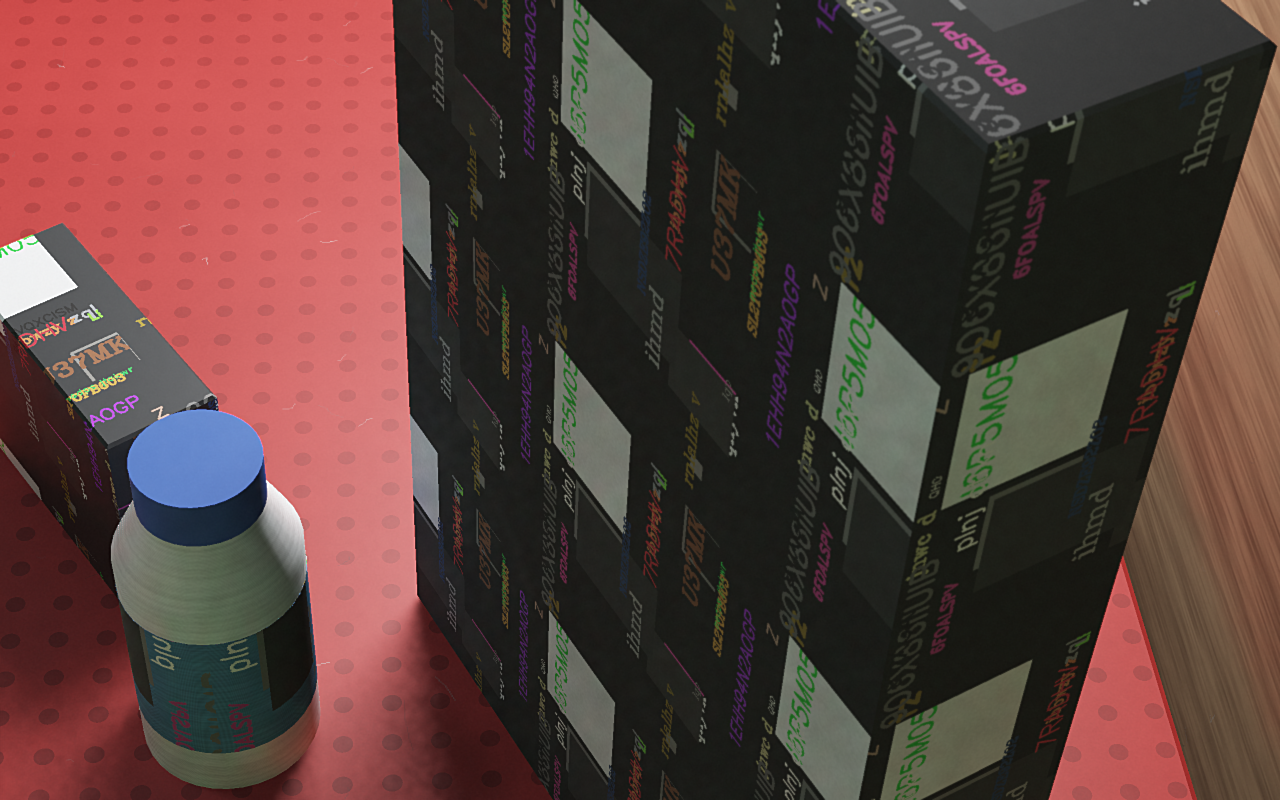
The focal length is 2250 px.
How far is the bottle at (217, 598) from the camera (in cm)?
51.2
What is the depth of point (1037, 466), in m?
0.35
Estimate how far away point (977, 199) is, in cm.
29.7
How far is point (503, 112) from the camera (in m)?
0.43
